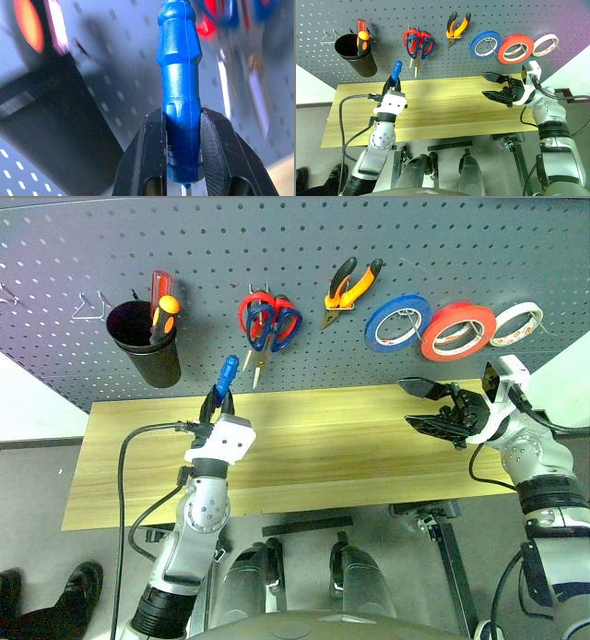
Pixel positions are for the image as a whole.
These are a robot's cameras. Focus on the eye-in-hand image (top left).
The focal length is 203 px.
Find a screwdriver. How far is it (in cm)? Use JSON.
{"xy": [179, 85], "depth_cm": 9.5}
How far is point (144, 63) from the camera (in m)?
0.22
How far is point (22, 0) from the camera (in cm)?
12.5
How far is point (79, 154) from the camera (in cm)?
16.6
